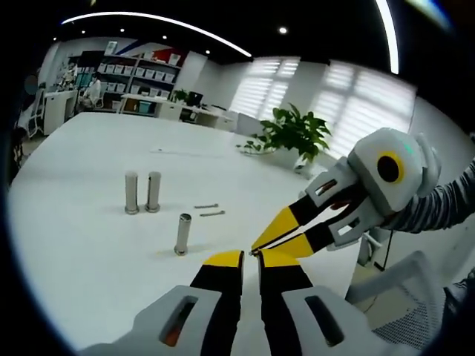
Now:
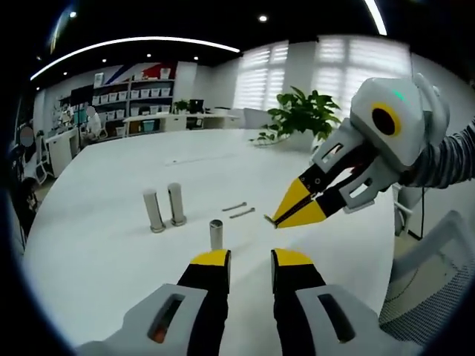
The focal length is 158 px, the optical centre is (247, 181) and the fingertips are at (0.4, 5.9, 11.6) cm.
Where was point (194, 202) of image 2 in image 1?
[171, 194]
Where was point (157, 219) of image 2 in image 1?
[133, 201]
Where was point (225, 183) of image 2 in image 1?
[203, 182]
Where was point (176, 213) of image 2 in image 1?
[151, 199]
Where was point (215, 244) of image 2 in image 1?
[181, 237]
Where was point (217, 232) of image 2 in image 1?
[185, 225]
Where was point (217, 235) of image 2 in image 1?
[185, 228]
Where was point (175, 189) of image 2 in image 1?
[155, 177]
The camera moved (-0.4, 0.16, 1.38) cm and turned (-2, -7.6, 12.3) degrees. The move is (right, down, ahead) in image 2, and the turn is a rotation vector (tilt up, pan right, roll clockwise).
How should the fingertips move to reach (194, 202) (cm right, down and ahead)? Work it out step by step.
Same point in image 1: (171, 194)
Lens distortion: small
With the camera's turn undone = (171, 194) rotated by (2, 7.6, -12.3) degrees = (199, 201)
Shift in x = 199 - 194 = 5 px, too small to triangulate
Depth by eye ~ 28.6 cm
Right of the camera ~ -10.0 cm
Down from the camera ~ 4.1 cm
From the fingertips = (right, down, depth) - fingertips = (-10.0, 4.1, 28.6) - (0.4, 5.9, 11.6) = (-10.4, -1.8, 17.0) cm
Between the fingers? no
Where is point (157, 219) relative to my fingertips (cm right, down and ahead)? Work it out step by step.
Same point in image 1: (133, 201)
Lens distortion: too large to triangulate
Depth by eye ~ 19.8 cm
Right of the camera ~ -13.0 cm
Down from the camera ~ 5.5 cm
From the fingertips = (right, down, depth) - fingertips = (-13.0, 5.5, 19.8) - (0.4, 5.9, 11.6) = (-13.4, -0.4, 8.2) cm
Between the fingers? no
